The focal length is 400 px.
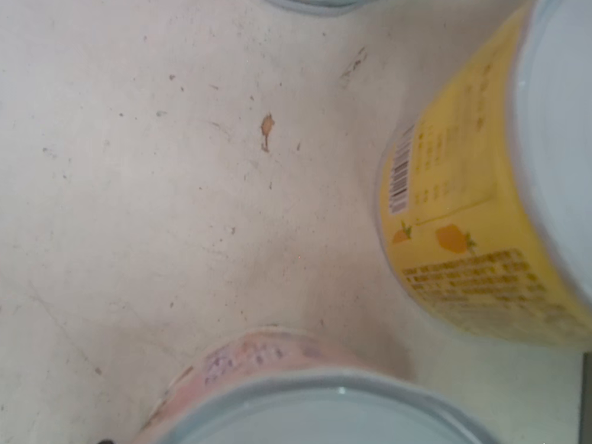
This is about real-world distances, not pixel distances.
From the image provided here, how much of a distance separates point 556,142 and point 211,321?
88mm

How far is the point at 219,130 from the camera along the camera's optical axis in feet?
0.389

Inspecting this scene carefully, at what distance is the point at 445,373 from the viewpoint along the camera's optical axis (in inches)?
4.67

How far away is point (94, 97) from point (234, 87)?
40 millimetres

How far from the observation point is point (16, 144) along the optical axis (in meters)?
0.108

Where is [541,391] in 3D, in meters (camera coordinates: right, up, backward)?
(0.075, -0.049, -0.123)

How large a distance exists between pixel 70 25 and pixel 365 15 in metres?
0.090

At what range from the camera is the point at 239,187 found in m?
0.117

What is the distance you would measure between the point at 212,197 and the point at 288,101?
0.119 feet

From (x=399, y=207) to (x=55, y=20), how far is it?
0.110m

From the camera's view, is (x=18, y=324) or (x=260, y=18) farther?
(x=260, y=18)

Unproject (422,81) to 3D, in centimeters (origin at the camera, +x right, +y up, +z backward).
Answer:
(4.1, 4.2, -13.2)

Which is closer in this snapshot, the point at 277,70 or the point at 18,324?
the point at 18,324

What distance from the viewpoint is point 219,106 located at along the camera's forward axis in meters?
0.120

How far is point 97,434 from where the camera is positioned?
10.1 centimetres

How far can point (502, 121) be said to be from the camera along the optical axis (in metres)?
0.069

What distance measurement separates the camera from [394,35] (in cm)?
13.3

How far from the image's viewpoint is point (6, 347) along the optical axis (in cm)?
10.0

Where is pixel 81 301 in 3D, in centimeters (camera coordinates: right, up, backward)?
(-5.9, -2.0, -10.5)
